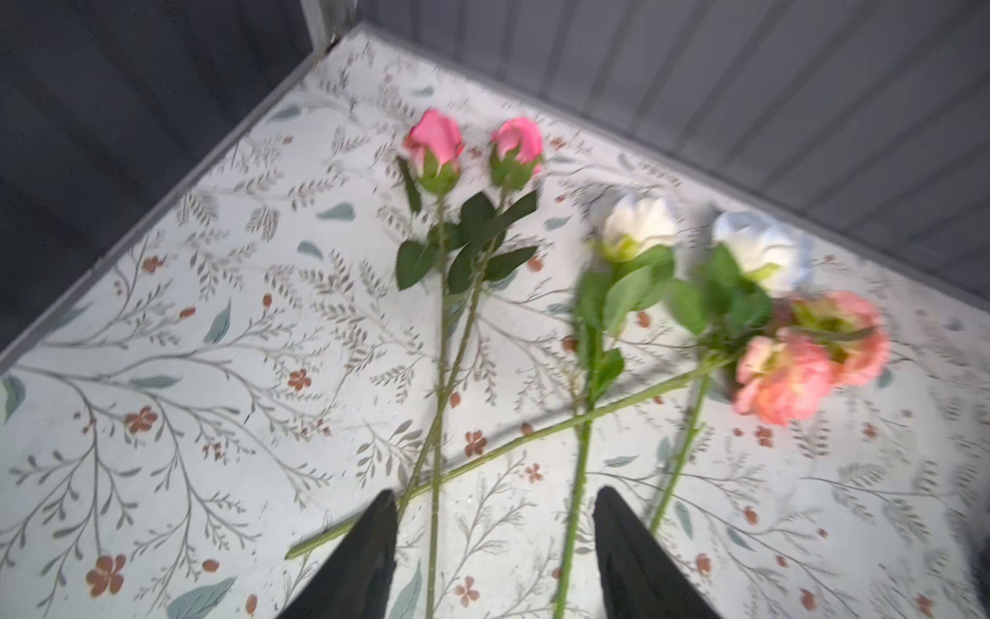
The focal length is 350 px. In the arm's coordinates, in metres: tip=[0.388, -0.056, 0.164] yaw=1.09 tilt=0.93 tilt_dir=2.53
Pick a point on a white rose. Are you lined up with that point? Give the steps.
White rose: pixel (768, 248)
Where the gripper would land if it went straight down: (453, 501)
Error right in the picture ≈ 0.255 m
Error up in the picture ≈ 0.177 m
Picture right, in the arm's axes = (cos(yaw), sin(yaw)) = (cos(1.09), sin(1.09)) = (0.462, 0.887)
Picture up, in the arm's axes = (-sin(yaw), cos(yaw)) = (-0.887, 0.462)
Move = error right × picture right + error up × picture up = 0.255 × (0.462, 0.887) + 0.177 × (-0.887, 0.462) = (-0.039, 0.308) m
Target = tip + move = (0.388, -0.056) + (-0.039, 0.308) = (0.349, 0.252) m
Length of the move = √((-0.039)² + 0.308²) = 0.310 m
Lined up (within 0.02 m)? 0.310 ≥ 0.02, so no
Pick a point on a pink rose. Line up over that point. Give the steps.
Pink rose: pixel (785, 368)
Where the gripper would land if it went straight down: (453, 501)
Error right in the picture ≈ 0.229 m
Error up in the picture ≈ 0.077 m
Picture right, in the arm's axes = (cos(yaw), sin(yaw)) = (cos(1.09), sin(1.09)) = (0.462, 0.887)
Picture up, in the arm's axes = (-sin(yaw), cos(yaw)) = (-0.887, 0.462)
Move = error right × picture right + error up × picture up = 0.229 × (0.462, 0.887) + 0.077 × (-0.887, 0.462) = (0.037, 0.239) m
Target = tip + move = (0.388, -0.056) + (0.037, 0.239) = (0.425, 0.183) m
Length of the move = √(0.037² + 0.239²) = 0.242 m
Already lined up (within 0.02 m)? 0.242 ≥ 0.02, so no
